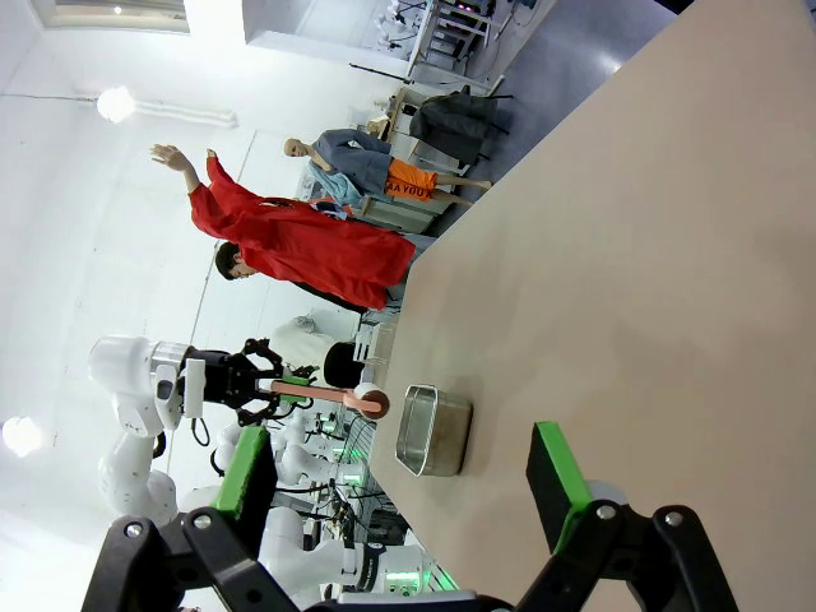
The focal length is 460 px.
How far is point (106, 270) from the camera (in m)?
3.953
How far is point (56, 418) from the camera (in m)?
3.675
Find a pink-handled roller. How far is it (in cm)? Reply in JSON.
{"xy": [358, 399], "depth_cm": 64.5}
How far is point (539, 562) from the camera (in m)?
0.360
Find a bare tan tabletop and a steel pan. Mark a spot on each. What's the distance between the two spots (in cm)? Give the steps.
Bare tan tabletop: at (638, 255), depth: about 34.3 cm
Steel pan: at (432, 432), depth: about 57.8 cm
Gap in the image plane: about 25.4 cm
Depth gap = 57.8 - 34.3 = 23.5 cm
Straight-line distance = sqrt(gap in the image plane^2 + depth gap^2) = sqrt(25.4^2 + 23.5^2) = 34.6 cm
